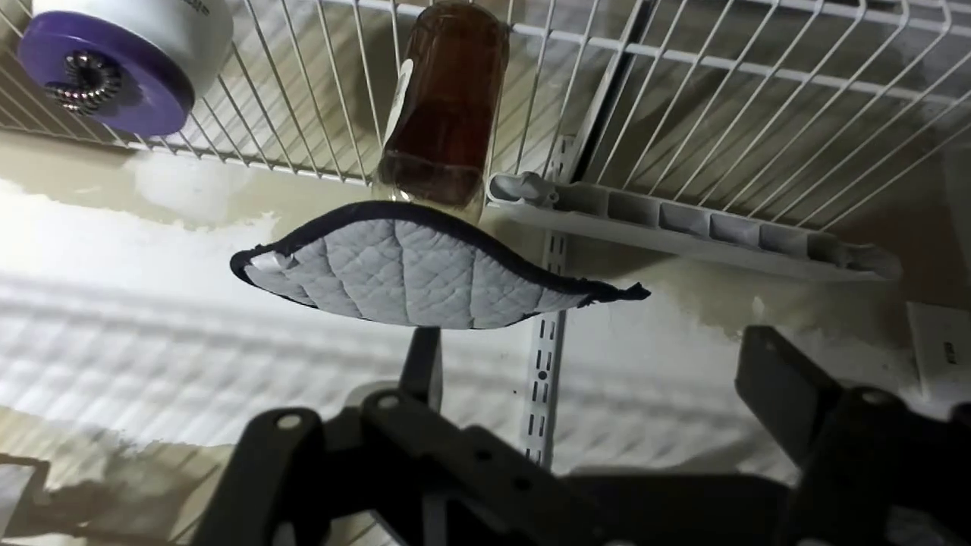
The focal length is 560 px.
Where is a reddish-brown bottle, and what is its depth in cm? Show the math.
Location: (454, 91)
Edge pixels: (396, 94), (494, 117)
Size in the image = √((494 − 396)² + (117 − 94)²) = 101 px
Real size ≈ 6.3 cm
Depth = focal length × real size / size in the image = 560 × 6.3 / 101 = 34.9 cm
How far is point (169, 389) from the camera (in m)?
0.534
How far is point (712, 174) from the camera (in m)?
0.492
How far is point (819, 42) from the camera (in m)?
0.347
